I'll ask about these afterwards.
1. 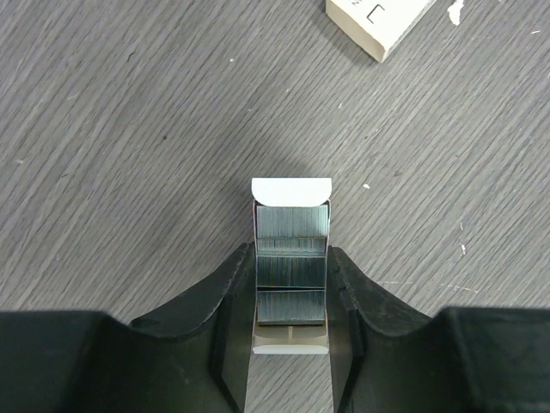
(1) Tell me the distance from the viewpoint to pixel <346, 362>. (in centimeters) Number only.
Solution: 7.7
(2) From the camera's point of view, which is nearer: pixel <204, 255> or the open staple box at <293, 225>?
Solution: open staple box at <293, 225>
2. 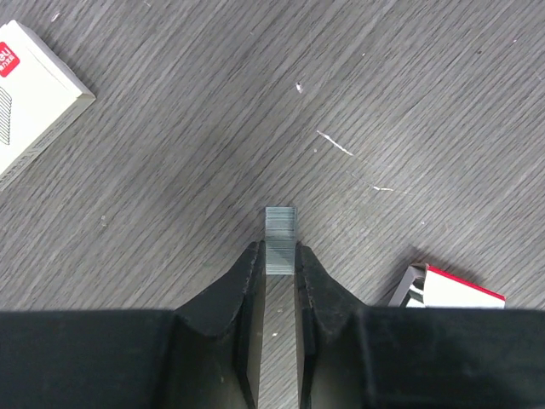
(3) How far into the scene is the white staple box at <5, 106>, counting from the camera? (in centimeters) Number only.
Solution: 12.3
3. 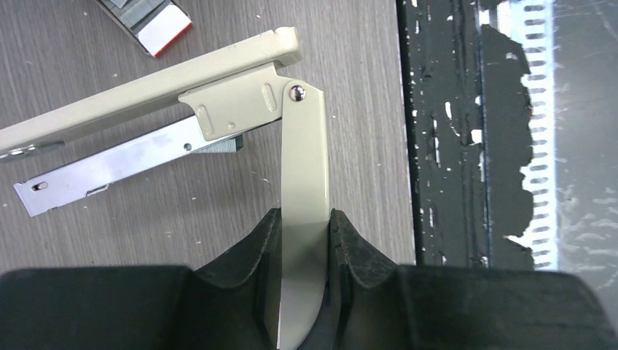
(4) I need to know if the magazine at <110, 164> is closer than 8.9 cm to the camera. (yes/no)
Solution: No
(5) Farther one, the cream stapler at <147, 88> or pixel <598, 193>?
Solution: pixel <598, 193>
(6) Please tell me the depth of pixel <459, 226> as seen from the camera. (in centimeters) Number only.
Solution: 26.7
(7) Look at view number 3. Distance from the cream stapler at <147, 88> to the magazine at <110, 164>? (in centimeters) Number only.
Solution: 4.1
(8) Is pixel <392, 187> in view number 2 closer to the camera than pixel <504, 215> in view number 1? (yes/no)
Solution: Yes
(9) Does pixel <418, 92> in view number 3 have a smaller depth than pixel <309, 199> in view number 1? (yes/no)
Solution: No
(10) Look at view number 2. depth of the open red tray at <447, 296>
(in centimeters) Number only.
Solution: 13.8
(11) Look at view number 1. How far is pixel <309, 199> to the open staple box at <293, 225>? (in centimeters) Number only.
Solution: 1.2
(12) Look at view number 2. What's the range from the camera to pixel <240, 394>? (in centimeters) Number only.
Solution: 6.8
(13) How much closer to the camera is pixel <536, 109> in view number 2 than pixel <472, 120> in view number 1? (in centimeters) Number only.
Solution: 2.4
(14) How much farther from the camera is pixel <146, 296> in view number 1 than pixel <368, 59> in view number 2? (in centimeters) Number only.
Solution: 3.5
